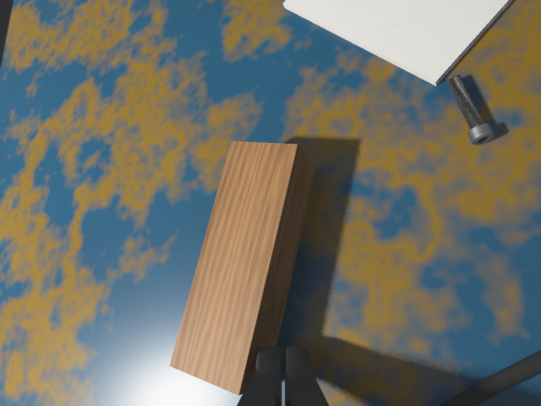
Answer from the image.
How far is the bolt at pixel x=470, y=112 from me, looking through this camera (cm)?
13.6 cm
So how far away from us is the surface at x=125, y=35 in this picture (cm)?
25.4 cm
Tell me how far into the scene the block at pixel x=245, y=263 sits, measured from the camera. Answer in cm.
13.8 cm
How far off is the surface at x=282, y=45 from whoever took this picture (cm)?
19.2 cm
